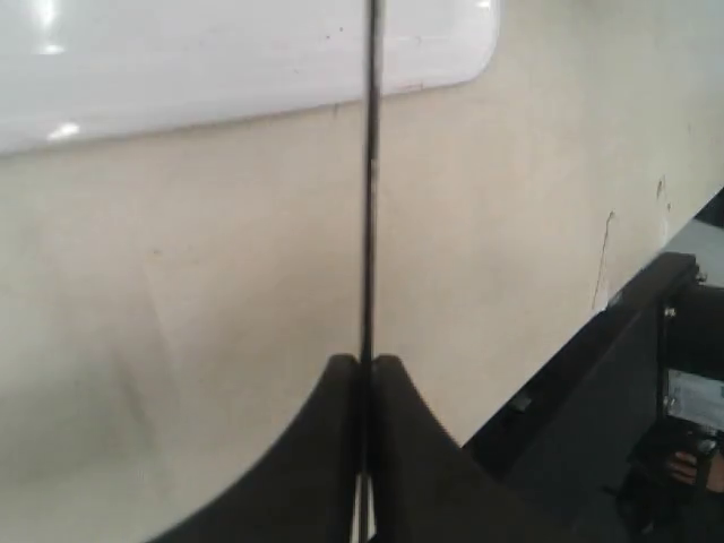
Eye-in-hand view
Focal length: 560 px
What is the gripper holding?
It appears to be holding a long, thin, dark rod.
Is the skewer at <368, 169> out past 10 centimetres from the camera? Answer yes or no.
Yes
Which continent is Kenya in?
Africa
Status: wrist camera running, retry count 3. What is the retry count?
3
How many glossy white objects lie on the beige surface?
Just one
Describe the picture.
A thin dark rod runs up the middle of the view from black gripper fingers, above a pale beige surface with a glossy white object at the top left and black equipment at the right.
